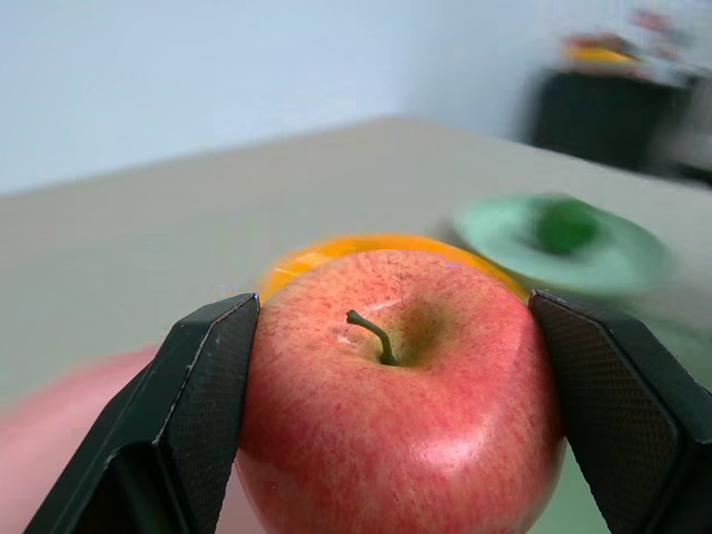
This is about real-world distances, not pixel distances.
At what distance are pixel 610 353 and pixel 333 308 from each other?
0.054 m

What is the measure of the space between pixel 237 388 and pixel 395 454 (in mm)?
33

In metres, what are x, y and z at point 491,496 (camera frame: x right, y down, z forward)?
(0.021, 0.035, 0.067)

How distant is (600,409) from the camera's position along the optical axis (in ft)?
0.236

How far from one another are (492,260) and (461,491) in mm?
352

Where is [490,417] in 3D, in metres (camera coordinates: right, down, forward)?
(0.022, 0.025, 0.072)

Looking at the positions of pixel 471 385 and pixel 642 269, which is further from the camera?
pixel 642 269

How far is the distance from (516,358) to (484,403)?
14mm

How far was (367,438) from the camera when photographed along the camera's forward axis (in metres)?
0.069

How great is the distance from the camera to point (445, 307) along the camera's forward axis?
98mm

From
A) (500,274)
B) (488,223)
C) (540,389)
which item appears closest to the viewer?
(540,389)

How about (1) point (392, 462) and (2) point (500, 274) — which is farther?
(2) point (500, 274)

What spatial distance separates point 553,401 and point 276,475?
5.2 centimetres

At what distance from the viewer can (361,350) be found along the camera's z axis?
9.2 cm

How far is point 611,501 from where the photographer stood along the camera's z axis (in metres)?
0.069

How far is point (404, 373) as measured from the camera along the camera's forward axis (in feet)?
0.264

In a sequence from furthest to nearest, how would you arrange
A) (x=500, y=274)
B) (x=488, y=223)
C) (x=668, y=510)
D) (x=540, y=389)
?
(x=488, y=223) > (x=500, y=274) > (x=540, y=389) > (x=668, y=510)

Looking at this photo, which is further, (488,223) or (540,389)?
(488,223)

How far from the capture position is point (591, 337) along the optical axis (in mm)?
75

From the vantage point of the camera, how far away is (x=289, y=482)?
0.235 feet

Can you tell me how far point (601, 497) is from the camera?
0.072 meters

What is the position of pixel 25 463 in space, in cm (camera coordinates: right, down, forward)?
(-16.4, 9.6, 21.4)

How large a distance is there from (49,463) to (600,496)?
0.808ft
